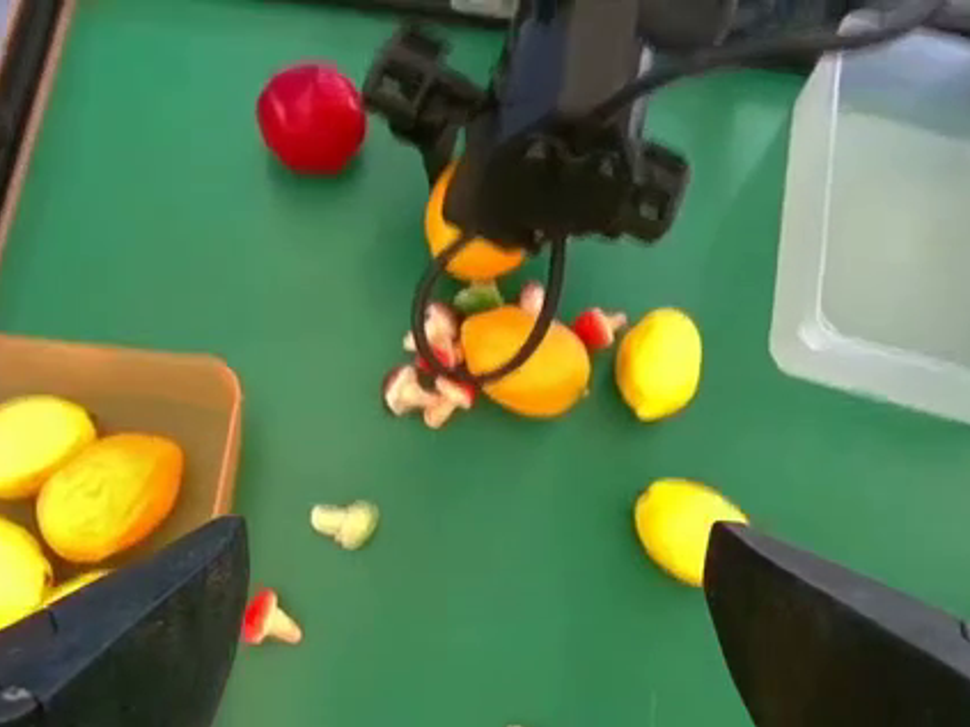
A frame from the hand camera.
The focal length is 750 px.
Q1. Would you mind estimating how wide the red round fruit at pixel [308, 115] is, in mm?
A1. 68 millimetres.

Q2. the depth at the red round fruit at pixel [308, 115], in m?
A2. 0.457 metres.

